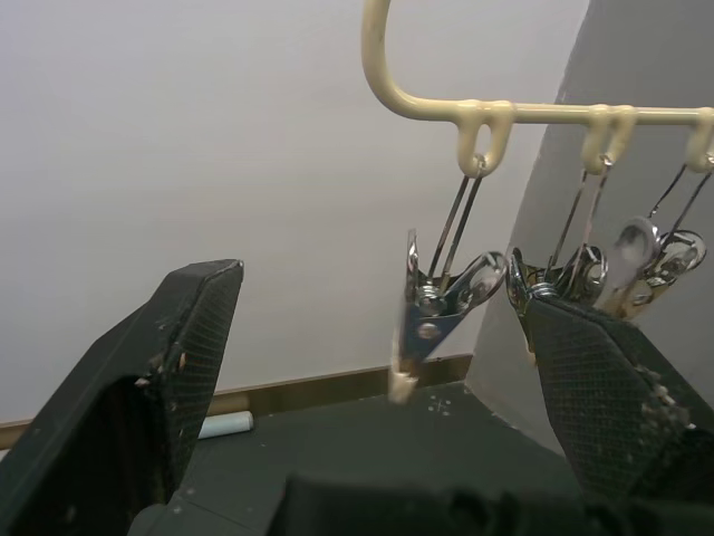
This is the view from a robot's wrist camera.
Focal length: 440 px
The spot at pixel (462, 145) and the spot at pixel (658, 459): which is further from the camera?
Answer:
the spot at pixel (462, 145)
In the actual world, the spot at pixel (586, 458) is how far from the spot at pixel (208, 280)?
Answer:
0.077 m
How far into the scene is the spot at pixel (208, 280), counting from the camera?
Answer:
0.082 m
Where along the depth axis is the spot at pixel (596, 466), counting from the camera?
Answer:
0.077 m
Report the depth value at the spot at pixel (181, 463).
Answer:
0.073 m
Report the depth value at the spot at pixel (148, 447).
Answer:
0.067 m
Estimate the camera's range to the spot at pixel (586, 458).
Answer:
0.080 m
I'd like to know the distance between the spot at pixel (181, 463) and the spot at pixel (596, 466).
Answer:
0.072 m
